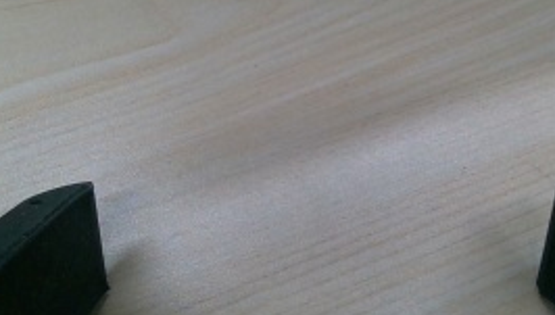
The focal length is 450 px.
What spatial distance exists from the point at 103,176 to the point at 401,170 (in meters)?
0.07

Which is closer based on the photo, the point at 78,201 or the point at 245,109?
the point at 78,201

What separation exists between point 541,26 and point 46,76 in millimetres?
143

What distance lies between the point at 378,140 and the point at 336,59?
0.091ft

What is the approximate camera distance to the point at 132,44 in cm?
13.2

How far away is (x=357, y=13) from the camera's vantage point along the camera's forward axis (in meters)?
0.14

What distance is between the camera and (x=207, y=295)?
99 mm

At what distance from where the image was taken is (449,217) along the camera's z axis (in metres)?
0.11

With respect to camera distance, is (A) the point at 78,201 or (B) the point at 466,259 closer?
(A) the point at 78,201

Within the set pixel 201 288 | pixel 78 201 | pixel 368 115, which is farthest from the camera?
pixel 368 115

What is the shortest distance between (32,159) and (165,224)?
0.04 m

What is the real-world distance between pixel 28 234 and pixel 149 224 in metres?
0.04

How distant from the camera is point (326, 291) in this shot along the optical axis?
99mm

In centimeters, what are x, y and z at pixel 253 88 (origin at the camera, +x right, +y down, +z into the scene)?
(-0.6, -1.9, 12.4)

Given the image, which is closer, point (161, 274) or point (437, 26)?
point (161, 274)

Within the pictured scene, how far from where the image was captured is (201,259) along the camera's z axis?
0.10 meters

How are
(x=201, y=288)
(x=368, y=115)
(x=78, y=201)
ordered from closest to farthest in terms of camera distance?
(x=78, y=201), (x=201, y=288), (x=368, y=115)

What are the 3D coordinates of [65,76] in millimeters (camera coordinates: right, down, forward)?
(-59, -23, 127)

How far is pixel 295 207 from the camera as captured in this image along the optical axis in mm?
108

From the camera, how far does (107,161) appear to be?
115 mm

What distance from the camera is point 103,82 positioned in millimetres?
126

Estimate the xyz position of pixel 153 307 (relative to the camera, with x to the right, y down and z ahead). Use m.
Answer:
(-0.027, 0.033, 0.098)
